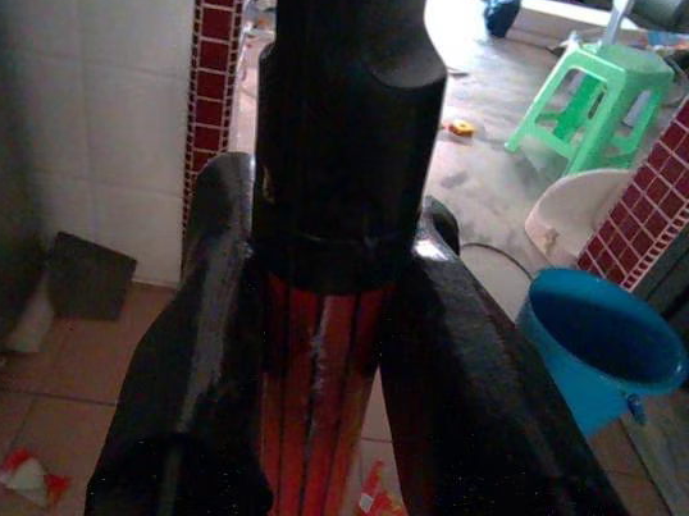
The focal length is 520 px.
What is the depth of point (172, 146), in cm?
88.0
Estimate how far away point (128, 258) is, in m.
1.025
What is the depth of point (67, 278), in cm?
97.1
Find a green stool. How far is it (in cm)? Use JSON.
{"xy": [619, 73], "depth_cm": 149.5}
